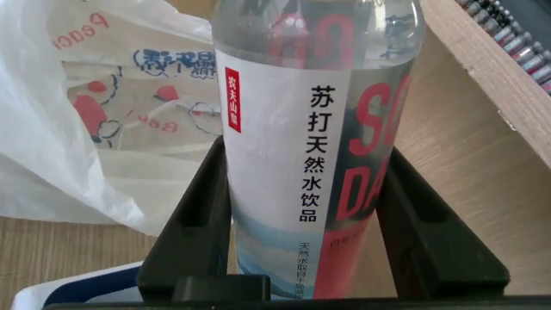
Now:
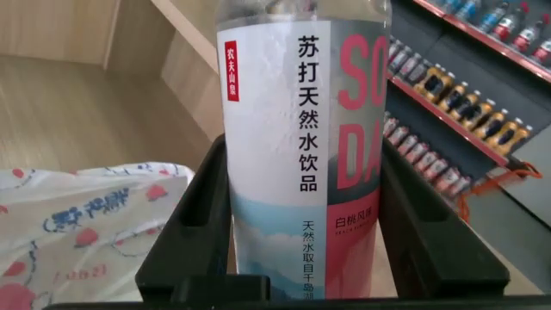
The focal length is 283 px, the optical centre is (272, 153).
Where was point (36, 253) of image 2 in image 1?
[119, 82]
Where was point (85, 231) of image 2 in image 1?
[168, 87]
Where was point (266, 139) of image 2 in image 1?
moved
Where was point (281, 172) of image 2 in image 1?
moved
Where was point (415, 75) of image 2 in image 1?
hidden
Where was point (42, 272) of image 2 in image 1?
[118, 102]
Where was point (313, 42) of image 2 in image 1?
moved
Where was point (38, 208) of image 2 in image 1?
[134, 34]
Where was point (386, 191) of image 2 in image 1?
on the gripper
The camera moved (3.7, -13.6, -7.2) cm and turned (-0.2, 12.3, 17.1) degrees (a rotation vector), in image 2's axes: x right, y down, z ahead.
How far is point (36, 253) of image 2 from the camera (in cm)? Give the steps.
Same point in image 1: (119, 82)
Lens distortion: small
Corrected for the turn = (119, 82) rotated by (0.2, -12.3, -17.1) degrees = (11, 135)
Disparity in y = 135 - 253 = -118 px
Pixels from centre = 135 - 153 = -18 px
Depth = (focal length × move down - pixels from centre × move ahead) / disparity = (283 × (-13.6) - (-18) × (-7.2)) / (-118) = (-3848.8 - 129.6) / (-118) = -3978.4 / (-118) = 33.7 cm
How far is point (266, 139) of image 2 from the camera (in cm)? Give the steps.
Same point in image 1: it moved, so can't triangulate
Depth by eye ≈ 8.0 cm
